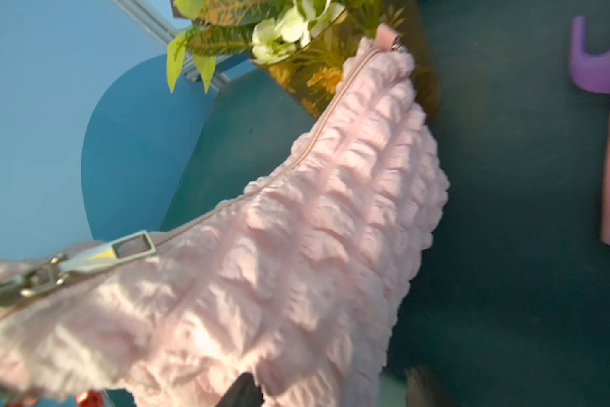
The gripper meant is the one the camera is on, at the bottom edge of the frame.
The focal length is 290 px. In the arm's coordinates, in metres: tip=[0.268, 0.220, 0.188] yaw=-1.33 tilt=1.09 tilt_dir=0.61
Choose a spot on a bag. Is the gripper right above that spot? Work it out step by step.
Bag: at (296, 237)
Where the gripper would land: (459, 396)
Error right in the picture ≈ -0.025 m
Error up in the picture ≈ 0.064 m
Picture right, in the arm's axes = (cos(yaw), sin(yaw)) = (cos(-1.33), sin(-1.33)) = (0.238, -0.971)
Picture up, in the arm's axes = (-sin(yaw), cos(yaw)) = (0.971, 0.238)
Move = error right · picture right + error up · picture up = -0.025 · (0.238, -0.971) + 0.064 · (0.971, 0.238) = (0.056, 0.040) m
Goal = tip + move = (0.268, 0.220) + (0.056, 0.040) = (0.324, 0.260) m
Length of the move = √(0.056² + 0.040²) = 0.069 m
Lined up (within 0.02 m)? 0.069 ≥ 0.02, so no
